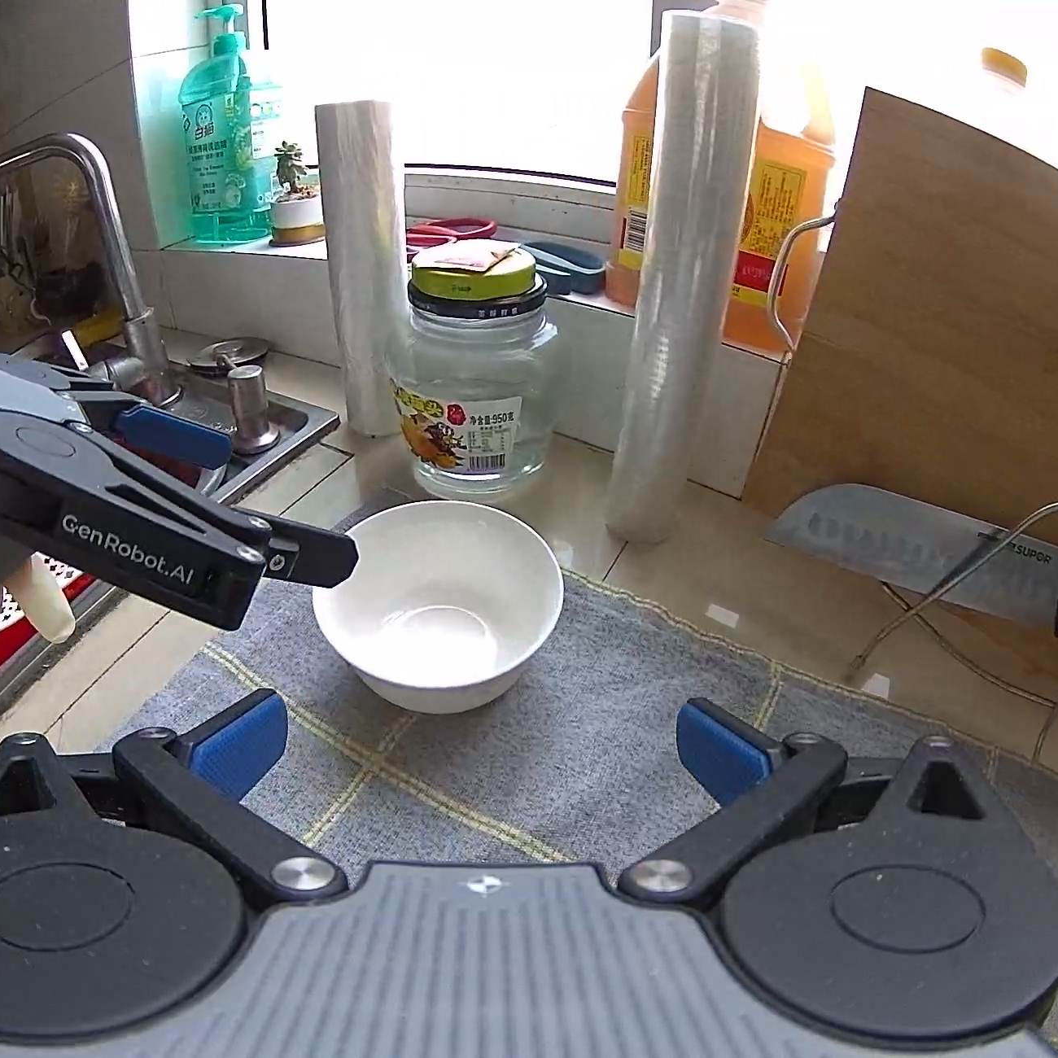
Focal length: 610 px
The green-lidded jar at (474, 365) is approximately 10.3 cm in width.
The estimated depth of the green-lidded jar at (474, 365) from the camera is 33.0 cm.
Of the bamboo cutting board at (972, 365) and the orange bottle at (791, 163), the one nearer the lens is the bamboo cutting board.
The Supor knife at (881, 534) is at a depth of 26.3 cm.
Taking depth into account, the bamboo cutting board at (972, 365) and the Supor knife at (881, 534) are 10.3 cm apart.
